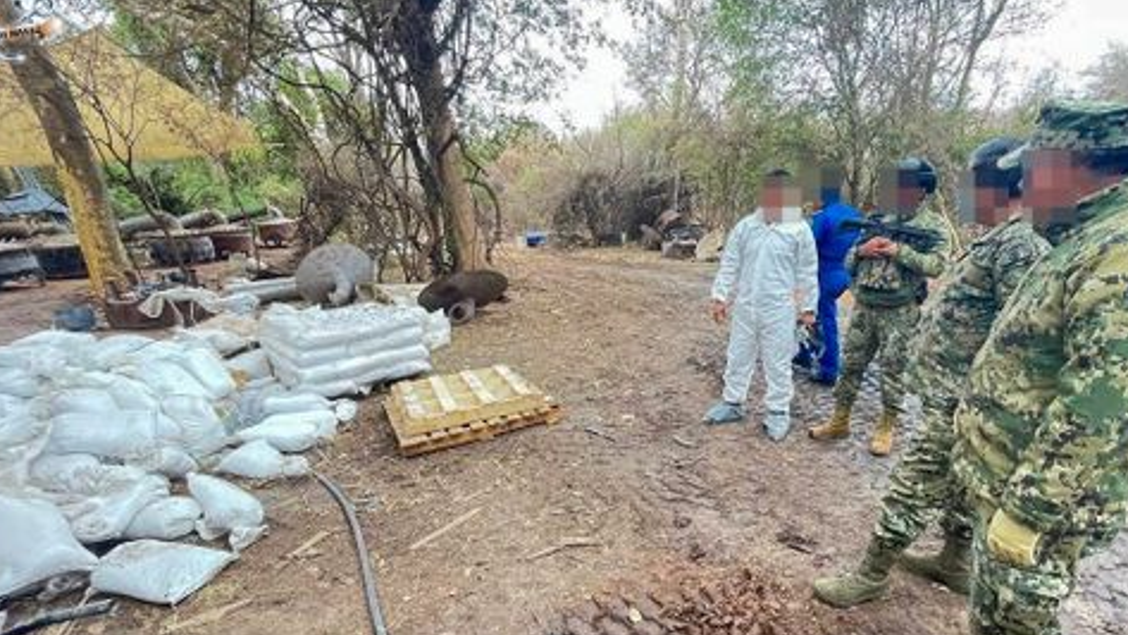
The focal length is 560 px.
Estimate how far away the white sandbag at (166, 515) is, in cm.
252.0
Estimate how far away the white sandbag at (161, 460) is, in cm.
295.3
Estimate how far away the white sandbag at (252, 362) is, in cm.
443.8
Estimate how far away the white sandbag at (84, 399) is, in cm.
292.6
